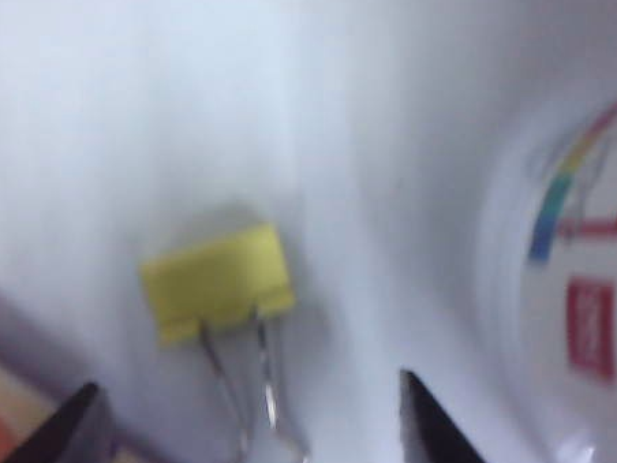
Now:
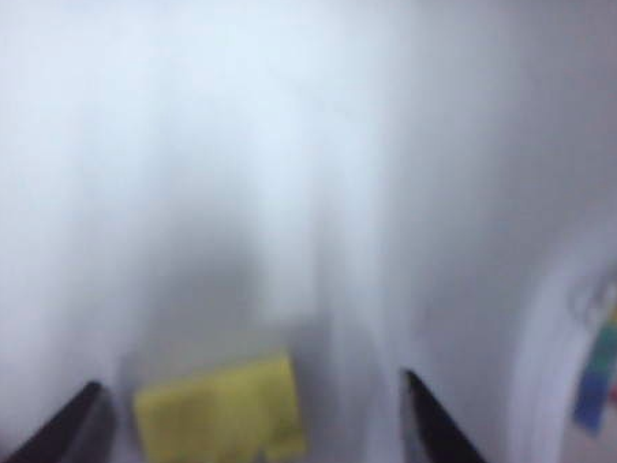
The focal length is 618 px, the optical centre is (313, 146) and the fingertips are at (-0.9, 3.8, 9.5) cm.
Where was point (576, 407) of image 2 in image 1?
[531, 248]
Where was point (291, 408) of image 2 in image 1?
[279, 267]
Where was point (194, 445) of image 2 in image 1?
[194, 304]
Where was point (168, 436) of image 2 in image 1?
[171, 298]
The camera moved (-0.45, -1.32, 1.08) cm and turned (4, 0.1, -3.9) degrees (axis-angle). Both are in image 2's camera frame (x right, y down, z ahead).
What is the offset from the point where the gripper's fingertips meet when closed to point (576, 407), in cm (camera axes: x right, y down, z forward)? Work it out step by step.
Match in image 1: (531, 248)
Lens distortion: small
Without the rotation = (531, 248) rotated by (-4, -0.1, 3.9) degrees = (524, 308)
Shift in y = 308 - 407 = -99 px
Pixels from centre = 308 - 146 = 162 px
Depth = (focal length * move down - pixels from centre * move ahead) / shift = (618 * (-1.32) - 162 * 1.08) / (-99) = (-815.76 - 174.96) / (-99) = -990.72 / (-99) = 10.0 cm
Right of the camera = (x - centre x) * depth / focal length = (576 - 313) * 10.0 / 618 = 4.3 cm
Down from the camera = (y - centre y) * depth / focal length = (407 - 146) * 10.0 / 618 = 4.2 cm
From the fingertips = (right, down, depth) - fingertips = (4.3, 4.2, 10.0) - (-0.9, 3.8, 9.5) = (5.2, 0.4, 0.5) cm
Would closing now pinch that exact spot? no
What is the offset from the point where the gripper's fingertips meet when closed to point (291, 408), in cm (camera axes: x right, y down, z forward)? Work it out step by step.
Match in image 1: (279, 267)
Lens distortion: small
Without the rotation = (279, 267) rotated by (-4, -0.1, 3.9) degrees = (268, 310)
Shift in y = 310 - 408 = -98 px
Pixels from centre = 310 - 146 = 164 px
Depth = (focal length * move down - pixels from centre * move ahead) / shift = (618 * (-1.32) - 164 * 1.08) / (-98) = (-815.76 - 177.12) / (-98) = -992.88 / (-98) = 10.1 cm
Right of the camera = (x - centre x) * depth / focal length = (291 - 313) * 10.1 / 618 = -0.4 cm
Down from the camera = (y - centre y) * depth / focal length = (408 - 146) * 10.1 / 618 = 4.3 cm
From the fingertips = (right, down, depth) - fingertips = (-0.4, 4.3, 10.1) - (-0.9, 3.8, 9.5) = (0.5, 0.5, 0.6) cm
Would closing now pinch that exact spot? yes
